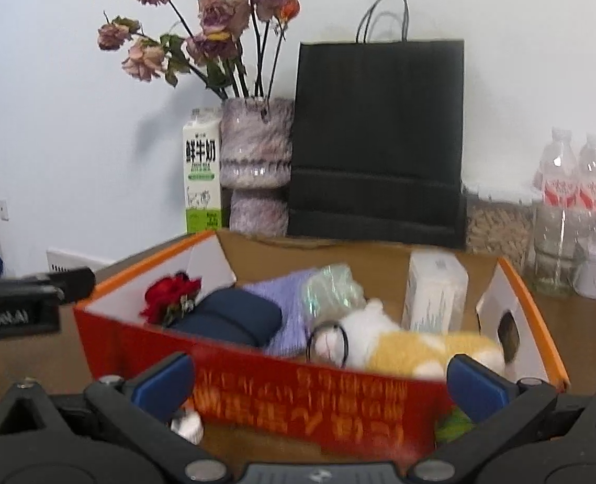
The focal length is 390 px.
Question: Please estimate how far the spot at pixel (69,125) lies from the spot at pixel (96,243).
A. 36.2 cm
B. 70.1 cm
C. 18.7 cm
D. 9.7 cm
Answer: A

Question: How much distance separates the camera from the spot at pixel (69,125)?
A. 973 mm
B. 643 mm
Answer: A

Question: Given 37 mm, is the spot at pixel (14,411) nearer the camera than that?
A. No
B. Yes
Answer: A

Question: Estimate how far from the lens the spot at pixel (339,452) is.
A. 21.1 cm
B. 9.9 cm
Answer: A

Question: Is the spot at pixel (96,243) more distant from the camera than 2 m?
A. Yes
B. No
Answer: B

